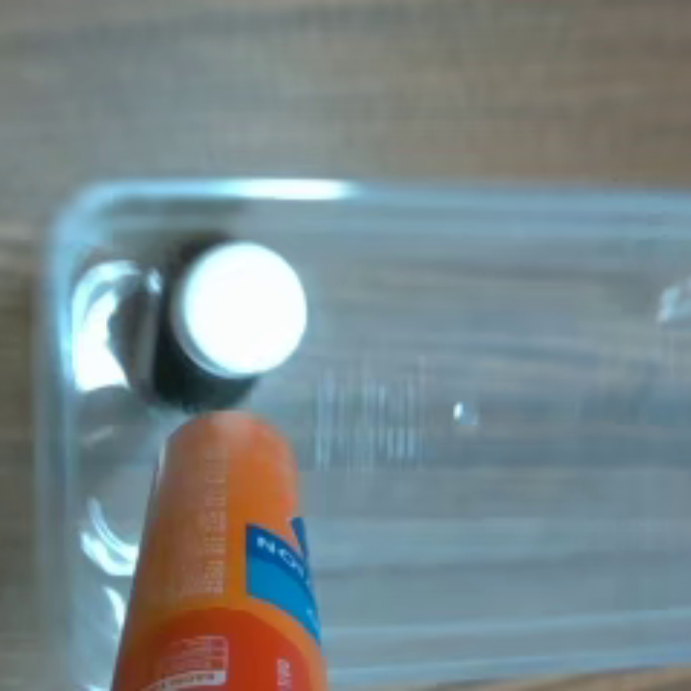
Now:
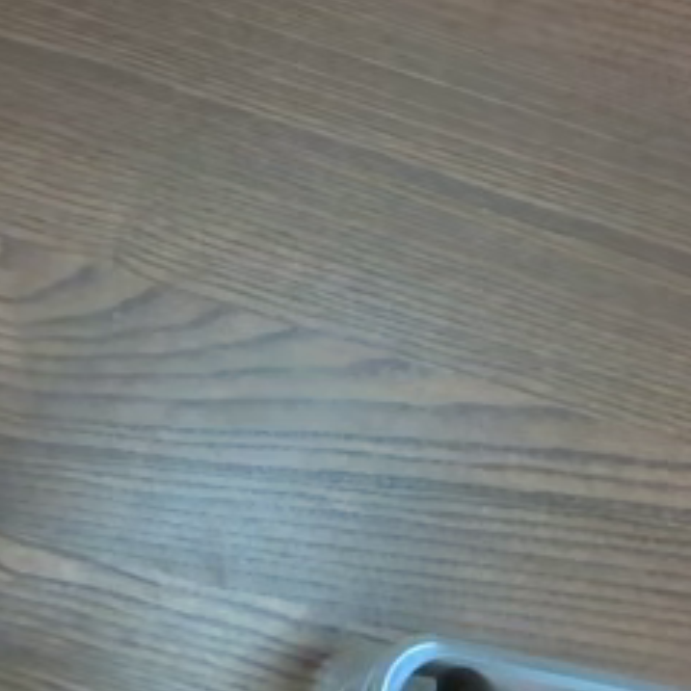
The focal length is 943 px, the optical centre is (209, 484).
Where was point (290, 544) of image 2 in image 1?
out of view
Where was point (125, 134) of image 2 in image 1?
out of view
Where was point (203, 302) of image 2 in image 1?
out of view
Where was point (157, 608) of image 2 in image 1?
out of view
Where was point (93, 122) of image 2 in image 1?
out of view
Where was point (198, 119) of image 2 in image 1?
out of view
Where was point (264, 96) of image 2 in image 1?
out of view
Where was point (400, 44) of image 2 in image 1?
out of view
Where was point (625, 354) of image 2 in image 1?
out of view
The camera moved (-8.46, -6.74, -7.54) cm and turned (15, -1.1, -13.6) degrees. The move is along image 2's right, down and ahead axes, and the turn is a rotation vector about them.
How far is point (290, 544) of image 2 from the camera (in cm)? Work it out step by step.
Same point in image 1: out of view, so can't triangulate
Depth: about 40.9 cm
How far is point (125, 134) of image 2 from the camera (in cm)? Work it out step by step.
Same point in image 1: out of view, so can't triangulate
Depth: about 41.2 cm
